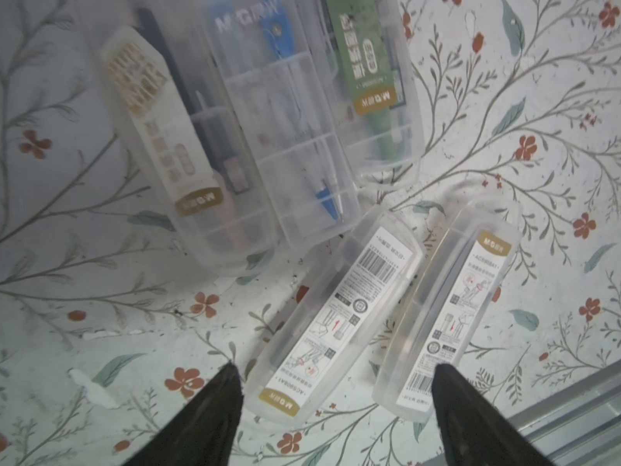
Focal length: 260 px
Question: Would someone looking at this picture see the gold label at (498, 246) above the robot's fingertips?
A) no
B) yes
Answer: B)

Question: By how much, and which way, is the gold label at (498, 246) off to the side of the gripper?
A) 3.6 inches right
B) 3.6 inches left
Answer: A)

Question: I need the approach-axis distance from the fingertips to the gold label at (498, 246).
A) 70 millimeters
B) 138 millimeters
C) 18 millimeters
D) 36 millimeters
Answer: A)

